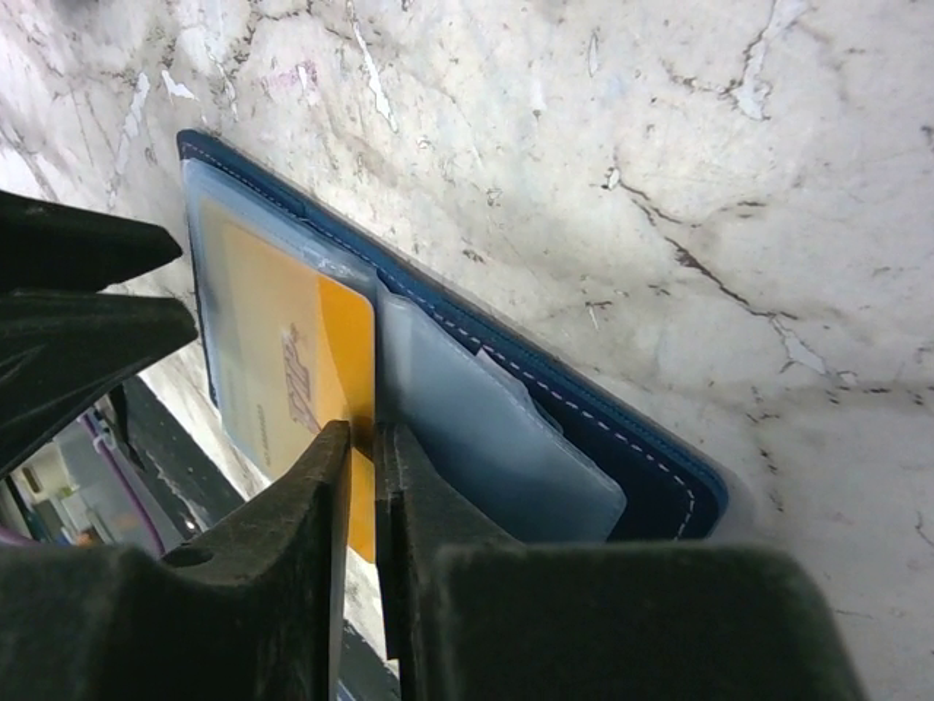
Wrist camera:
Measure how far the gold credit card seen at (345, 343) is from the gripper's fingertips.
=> Estimated at 0.022 m.
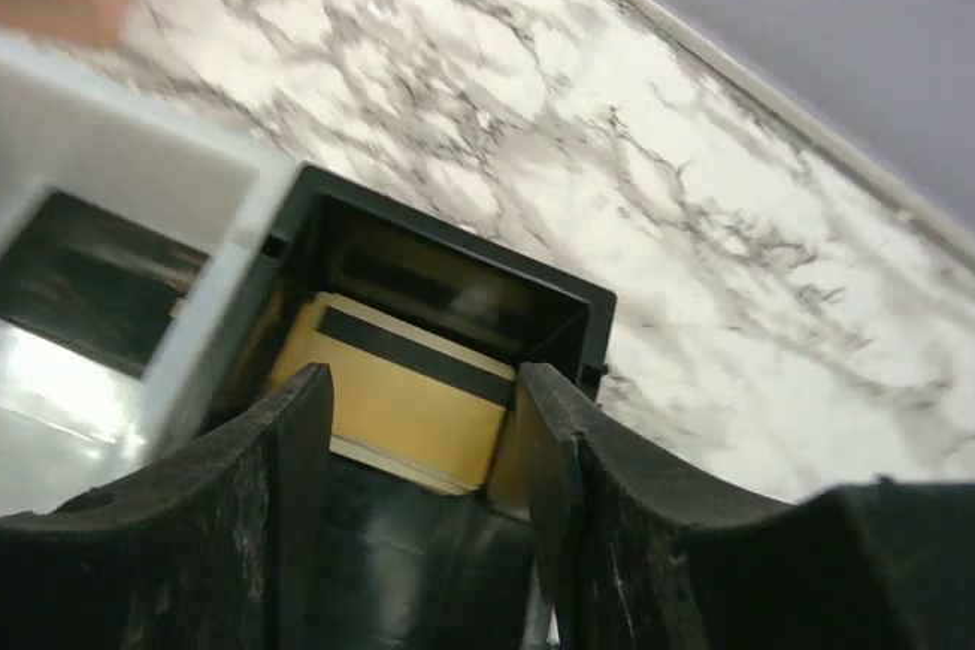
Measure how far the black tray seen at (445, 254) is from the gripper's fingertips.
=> Estimated at 0.082 m.
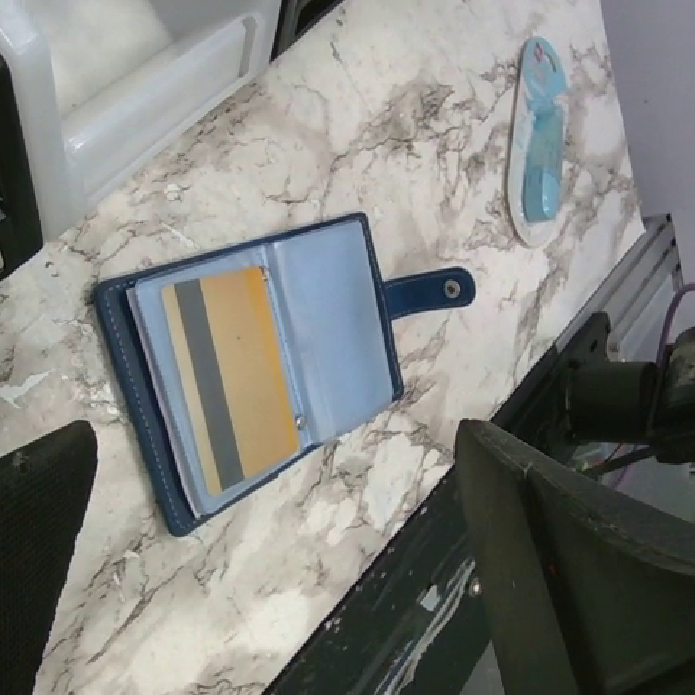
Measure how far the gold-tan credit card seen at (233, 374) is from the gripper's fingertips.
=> Estimated at 0.115 m.
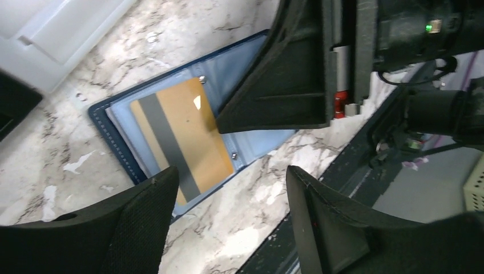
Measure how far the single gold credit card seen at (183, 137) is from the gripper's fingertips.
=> Estimated at 0.054 m.
